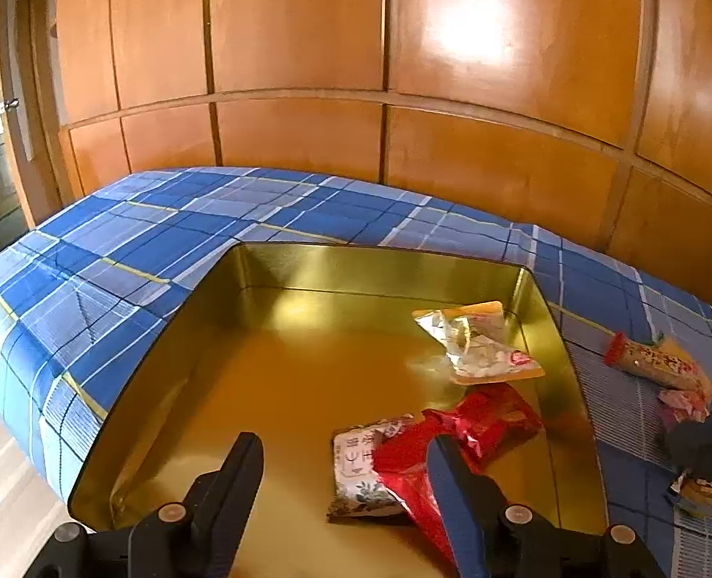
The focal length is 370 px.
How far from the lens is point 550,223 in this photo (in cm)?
53.3

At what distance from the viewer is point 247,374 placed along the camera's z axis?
0.27 m

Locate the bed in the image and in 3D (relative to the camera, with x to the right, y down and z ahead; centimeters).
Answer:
[152, 258], at (-25.5, -4.6, 42.2)

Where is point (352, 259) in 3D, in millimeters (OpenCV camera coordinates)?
(-3, -27, 336)

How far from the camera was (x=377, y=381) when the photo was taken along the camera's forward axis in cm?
26.8

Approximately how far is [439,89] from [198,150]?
1.791 feet

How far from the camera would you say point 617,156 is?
429mm

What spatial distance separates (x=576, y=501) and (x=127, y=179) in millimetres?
956

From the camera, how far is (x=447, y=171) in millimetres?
573

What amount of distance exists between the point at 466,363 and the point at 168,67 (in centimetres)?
86.4

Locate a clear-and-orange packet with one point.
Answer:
[477, 340]

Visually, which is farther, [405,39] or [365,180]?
[365,180]

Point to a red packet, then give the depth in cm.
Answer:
(498, 418), 21.1 cm

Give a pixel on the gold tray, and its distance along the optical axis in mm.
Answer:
[177, 379], 250 mm

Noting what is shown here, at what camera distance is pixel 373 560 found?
16.0cm

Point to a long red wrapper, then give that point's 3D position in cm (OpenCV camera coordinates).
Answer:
(410, 479), at (2.8, 9.5, 16.9)

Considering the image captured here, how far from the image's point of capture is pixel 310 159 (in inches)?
26.33

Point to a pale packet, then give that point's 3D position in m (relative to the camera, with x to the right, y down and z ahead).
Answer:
[356, 468], at (0.001, 0.093, 0.178)

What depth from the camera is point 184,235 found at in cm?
46.7

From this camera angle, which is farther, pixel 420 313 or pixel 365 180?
pixel 365 180

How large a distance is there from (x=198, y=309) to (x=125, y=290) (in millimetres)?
160

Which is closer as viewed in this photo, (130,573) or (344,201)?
(130,573)

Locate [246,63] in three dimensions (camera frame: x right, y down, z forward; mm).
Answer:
(-202, -444, 602)
